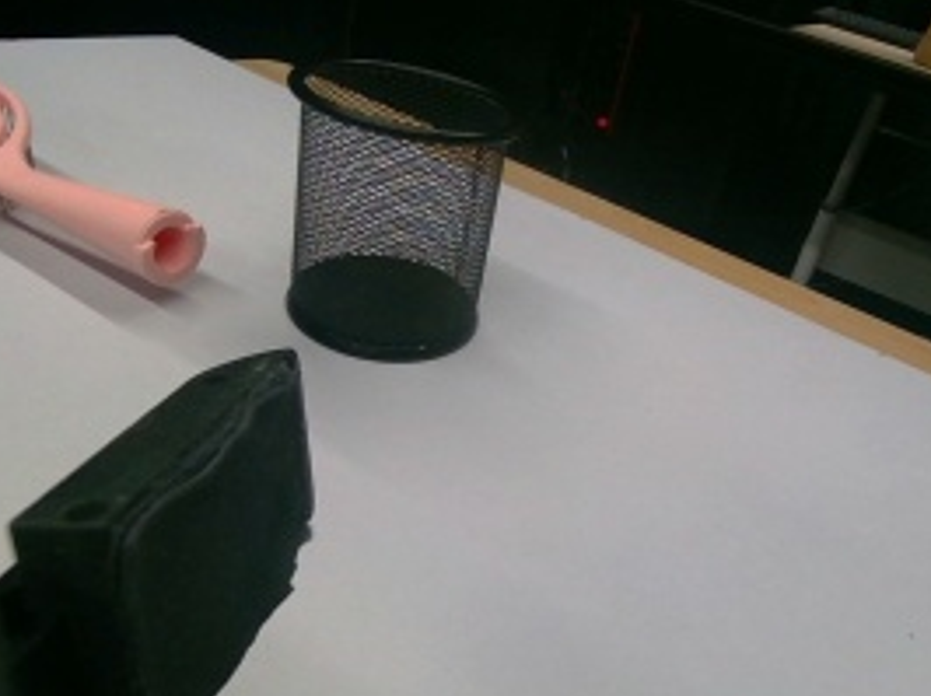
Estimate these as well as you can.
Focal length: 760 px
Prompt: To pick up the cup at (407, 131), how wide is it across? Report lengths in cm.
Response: 7.4 cm

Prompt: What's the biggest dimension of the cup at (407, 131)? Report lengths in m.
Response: 0.126 m

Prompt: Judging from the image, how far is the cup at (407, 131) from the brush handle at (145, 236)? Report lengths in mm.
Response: 116 mm

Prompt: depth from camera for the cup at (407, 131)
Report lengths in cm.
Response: 25.9 cm

